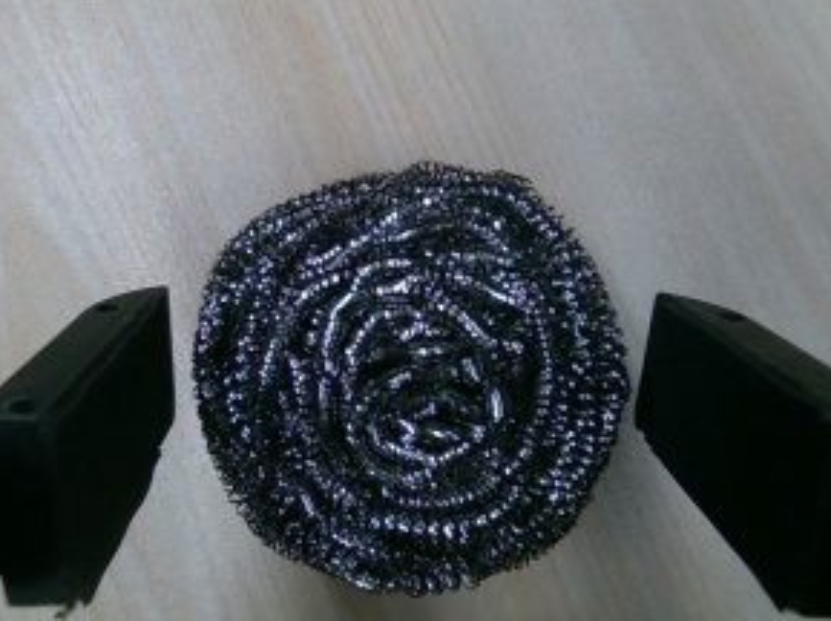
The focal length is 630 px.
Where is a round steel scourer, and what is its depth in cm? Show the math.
Pixel: (409, 375)
Edges: (205, 434), (618, 331)
Size in pixels = √((618 - 205)² + (434 - 331)²) = 426 px
Real size ≈ 5.6 cm
Depth = focal length × real size / size in pixels = 630 × 5.6 / 426 = 8.3 cm
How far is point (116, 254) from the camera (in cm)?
11.9
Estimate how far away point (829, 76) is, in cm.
10.8
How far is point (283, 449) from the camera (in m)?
0.080
